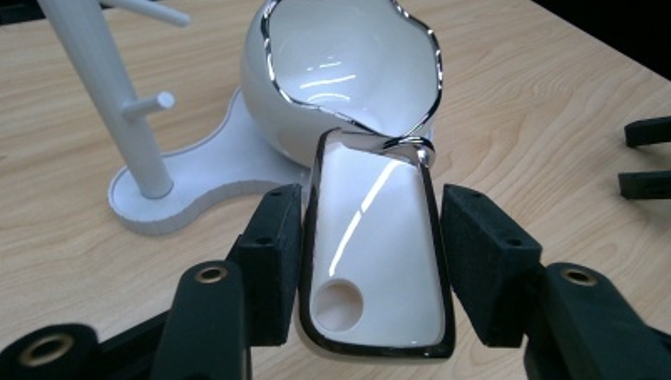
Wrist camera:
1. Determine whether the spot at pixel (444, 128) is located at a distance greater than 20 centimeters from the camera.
yep
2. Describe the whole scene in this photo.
Dark gripper jaws are positioned on either side of a flat white piece with a shiny dark and silver rim and a round mark near its lower end. Behind it is a rounded white vessel with a wavy chrome edge, next to a white stand with pegs. Everything is over a light wood-look surface.
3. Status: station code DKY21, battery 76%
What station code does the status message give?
The station code is DKY21.
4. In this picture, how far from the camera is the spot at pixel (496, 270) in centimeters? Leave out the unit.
7.3
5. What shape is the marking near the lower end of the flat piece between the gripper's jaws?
A circle
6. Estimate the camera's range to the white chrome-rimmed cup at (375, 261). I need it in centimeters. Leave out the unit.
9.5
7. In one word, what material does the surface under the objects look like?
Wood
